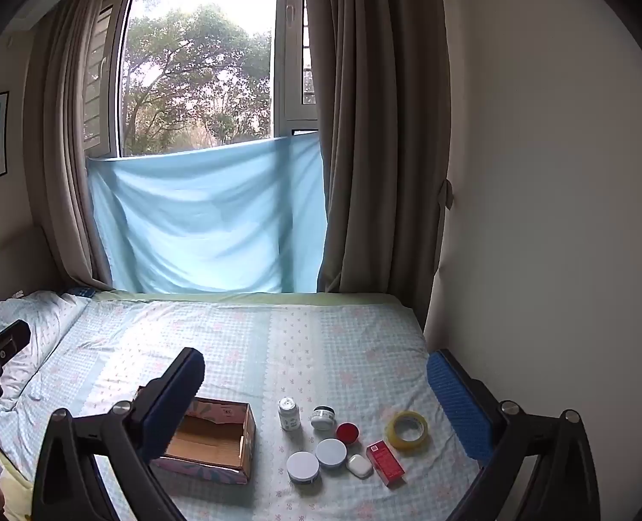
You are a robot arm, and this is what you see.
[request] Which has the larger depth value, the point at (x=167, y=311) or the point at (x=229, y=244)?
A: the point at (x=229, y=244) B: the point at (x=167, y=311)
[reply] A
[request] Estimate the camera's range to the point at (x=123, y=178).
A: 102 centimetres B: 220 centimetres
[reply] A
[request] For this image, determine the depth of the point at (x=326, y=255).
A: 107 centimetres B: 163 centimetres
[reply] A
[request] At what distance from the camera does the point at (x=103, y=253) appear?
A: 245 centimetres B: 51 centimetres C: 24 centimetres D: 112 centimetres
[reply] D
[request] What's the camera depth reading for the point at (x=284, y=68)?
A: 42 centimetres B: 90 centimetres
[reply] B
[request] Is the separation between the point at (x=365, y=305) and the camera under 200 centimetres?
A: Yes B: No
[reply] A
